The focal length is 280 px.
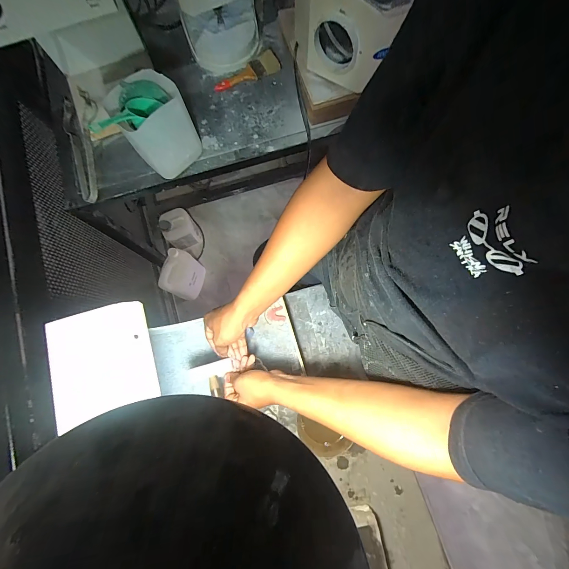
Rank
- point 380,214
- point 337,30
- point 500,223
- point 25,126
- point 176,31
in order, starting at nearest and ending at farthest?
point 500,223 → point 380,214 → point 337,30 → point 25,126 → point 176,31

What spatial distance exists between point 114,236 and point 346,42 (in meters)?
0.855

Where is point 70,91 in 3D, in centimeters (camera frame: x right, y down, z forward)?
(-59.4, -53.6, 78.9)

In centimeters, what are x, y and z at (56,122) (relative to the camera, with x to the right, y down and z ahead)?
(-61.5, -43.6, 76.8)

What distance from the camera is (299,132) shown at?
79.2 cm

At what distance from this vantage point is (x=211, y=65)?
820mm

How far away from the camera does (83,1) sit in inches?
20.67

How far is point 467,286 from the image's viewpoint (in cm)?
27.8

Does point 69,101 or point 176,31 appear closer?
point 69,101

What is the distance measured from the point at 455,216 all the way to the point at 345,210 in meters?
0.152

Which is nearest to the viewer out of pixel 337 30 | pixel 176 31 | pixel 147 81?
pixel 337 30

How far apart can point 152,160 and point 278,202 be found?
88.2 cm

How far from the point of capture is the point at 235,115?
805 millimetres

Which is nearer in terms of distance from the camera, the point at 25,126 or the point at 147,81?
the point at 147,81

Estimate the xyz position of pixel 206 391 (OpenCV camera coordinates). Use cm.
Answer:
(-17.4, 23.8, 63.4)

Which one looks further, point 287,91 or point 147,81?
point 287,91

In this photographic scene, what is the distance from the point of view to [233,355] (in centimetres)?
55.3

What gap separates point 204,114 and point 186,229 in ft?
1.973

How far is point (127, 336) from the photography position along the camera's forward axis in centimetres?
34.6

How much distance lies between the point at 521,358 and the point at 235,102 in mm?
887

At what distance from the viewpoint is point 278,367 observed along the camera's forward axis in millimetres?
651

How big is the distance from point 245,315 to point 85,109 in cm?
74.5

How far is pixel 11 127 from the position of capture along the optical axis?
2.313 ft
